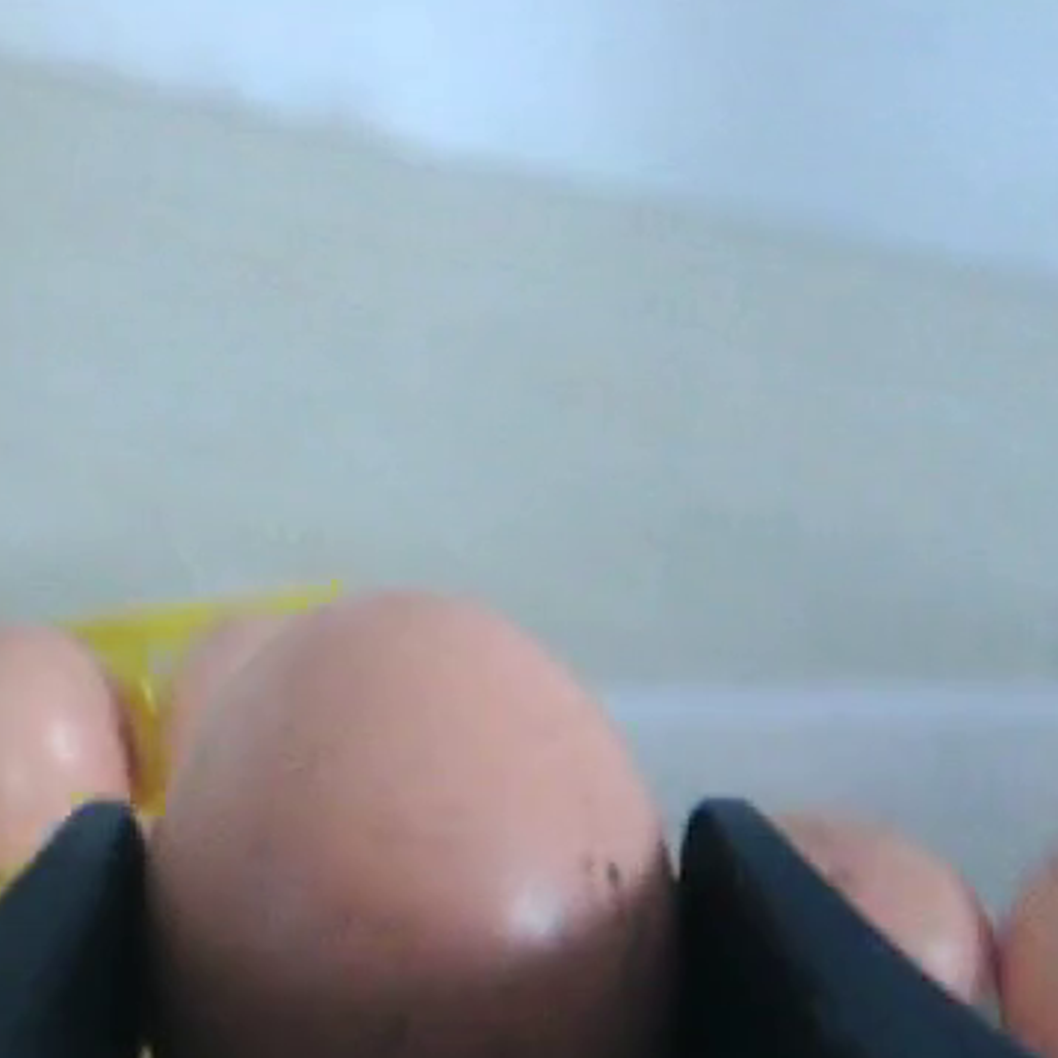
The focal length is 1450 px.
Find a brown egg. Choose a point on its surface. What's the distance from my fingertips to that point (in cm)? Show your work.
Where the fingertips would meet: pixel (414, 905), depth ~ 12.0 cm
Brown egg: pixel (415, 888), depth ~ 9.7 cm
Ahead = object depth - fingertip depth = 9.7 - 12.0 = -2.3 cm
Right of the fingertips ~ 0.0 cm
Down from the fingertips ~ -0.7 cm
Straight-line distance = sqrt(ahead**2 + right**2 + down**2) = sqrt((-2.3)**2 + 0.0**2 + (-0.7)**2) = 2.4 cm
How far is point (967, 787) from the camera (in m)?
0.342
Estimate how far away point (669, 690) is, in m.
0.370
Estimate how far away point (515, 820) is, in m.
0.100
